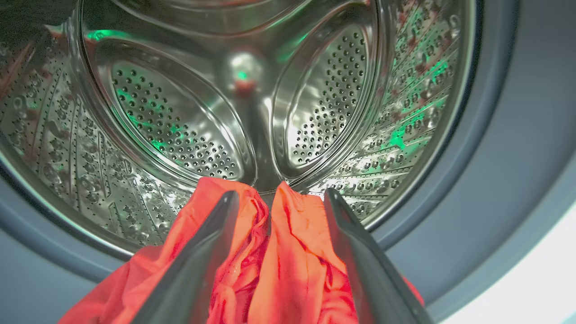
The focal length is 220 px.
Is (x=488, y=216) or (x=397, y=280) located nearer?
(x=397, y=280)

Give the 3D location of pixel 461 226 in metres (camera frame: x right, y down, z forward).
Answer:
(0.102, 0.041, 0.125)

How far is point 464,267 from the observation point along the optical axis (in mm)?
114

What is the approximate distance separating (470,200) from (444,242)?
30 millimetres

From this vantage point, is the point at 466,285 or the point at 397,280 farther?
the point at 466,285

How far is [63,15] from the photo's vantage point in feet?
0.690

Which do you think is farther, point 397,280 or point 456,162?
point 456,162

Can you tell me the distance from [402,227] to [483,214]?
5.3cm

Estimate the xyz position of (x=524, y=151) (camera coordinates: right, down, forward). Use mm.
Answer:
(117, -2, 102)

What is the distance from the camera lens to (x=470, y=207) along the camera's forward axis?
123mm

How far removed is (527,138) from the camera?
0.101m

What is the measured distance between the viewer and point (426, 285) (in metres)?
0.127

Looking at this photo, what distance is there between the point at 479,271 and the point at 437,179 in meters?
0.059

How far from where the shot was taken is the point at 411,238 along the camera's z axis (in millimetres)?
149

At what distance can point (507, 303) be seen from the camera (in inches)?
4.86

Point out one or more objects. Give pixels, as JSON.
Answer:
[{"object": "grey gasket", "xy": [472, 189]}]

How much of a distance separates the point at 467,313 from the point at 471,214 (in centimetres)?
6.0

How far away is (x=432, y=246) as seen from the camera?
0.442ft
